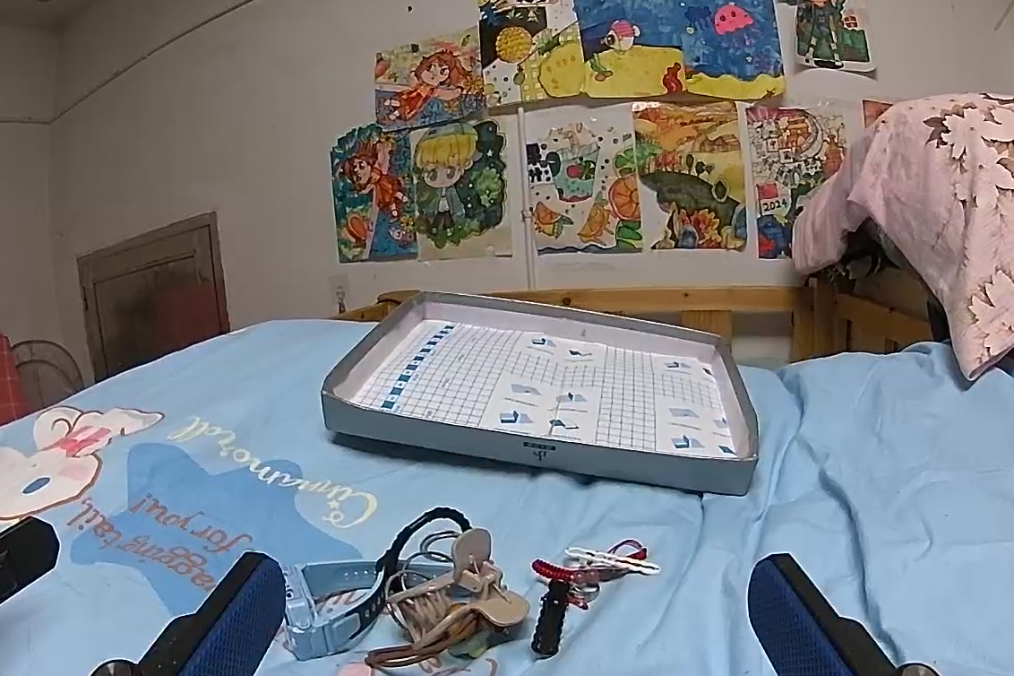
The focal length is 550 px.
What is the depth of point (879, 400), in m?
0.429
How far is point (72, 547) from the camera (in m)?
0.264
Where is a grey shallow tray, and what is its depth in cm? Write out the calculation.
Pixel: (460, 375)
Edges: (347, 354), (755, 420)
Apparent size = √((755 − 347)² + (420 − 354)²) = 413 px
True size ≈ 37.4 cm
Depth = focal length × true size / apparent size = 550 × 37.4 / 413 = 49.8 cm
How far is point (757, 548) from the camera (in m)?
0.297
